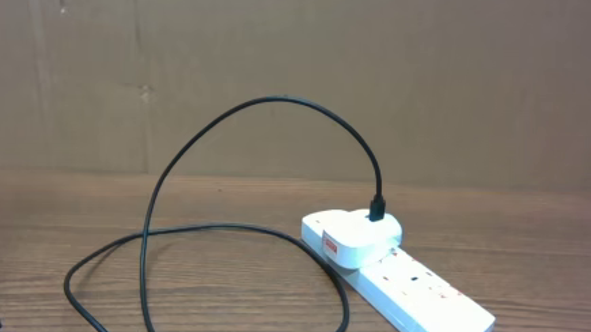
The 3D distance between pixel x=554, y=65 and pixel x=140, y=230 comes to 0.549 meters.
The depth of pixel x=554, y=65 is 0.603 meters.
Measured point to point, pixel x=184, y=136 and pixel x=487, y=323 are 0.434 meters apart.
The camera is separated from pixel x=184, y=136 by 0.613 meters.
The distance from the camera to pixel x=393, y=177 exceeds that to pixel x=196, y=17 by 0.089 meters.
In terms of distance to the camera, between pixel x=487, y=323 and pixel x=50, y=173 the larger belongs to pixel x=50, y=173.
